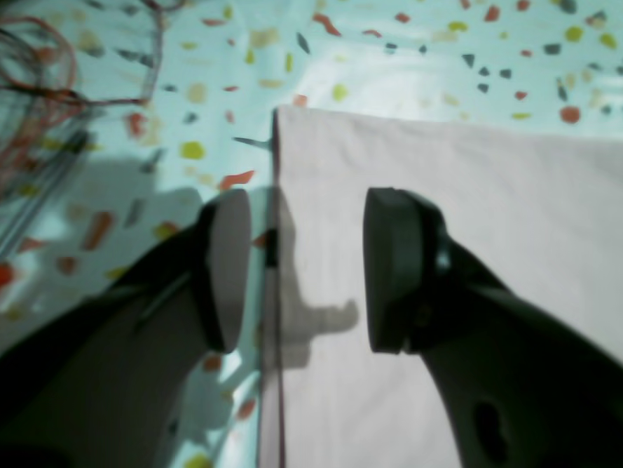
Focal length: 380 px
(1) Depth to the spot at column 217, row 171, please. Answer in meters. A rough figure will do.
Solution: 0.20 meters
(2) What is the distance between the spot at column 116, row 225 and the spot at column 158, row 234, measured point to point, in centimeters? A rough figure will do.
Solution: 2 centimeters
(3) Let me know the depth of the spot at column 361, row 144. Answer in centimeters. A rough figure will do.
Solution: 21 centimeters
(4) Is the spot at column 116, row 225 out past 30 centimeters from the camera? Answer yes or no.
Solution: no
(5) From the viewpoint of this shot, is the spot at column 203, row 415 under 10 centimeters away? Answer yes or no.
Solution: no
